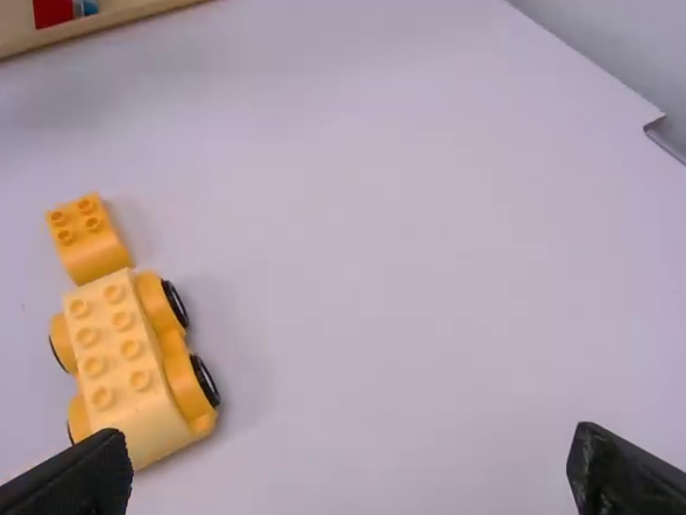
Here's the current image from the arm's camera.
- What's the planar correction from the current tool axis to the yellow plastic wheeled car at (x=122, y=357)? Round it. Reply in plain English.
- To center the yellow plastic wheeled car at (x=122, y=357) on the tool axis, the gripper moves 10 centimetres left and 4 centimetres down.
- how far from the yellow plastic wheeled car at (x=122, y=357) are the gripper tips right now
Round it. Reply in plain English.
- Distance from the claw tips to the yellow plastic wheeled car at (x=122, y=357) is estimated at 14 centimetres.
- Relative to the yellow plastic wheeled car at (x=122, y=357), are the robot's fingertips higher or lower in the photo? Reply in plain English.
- The robot's fingertips are lower in the photo.
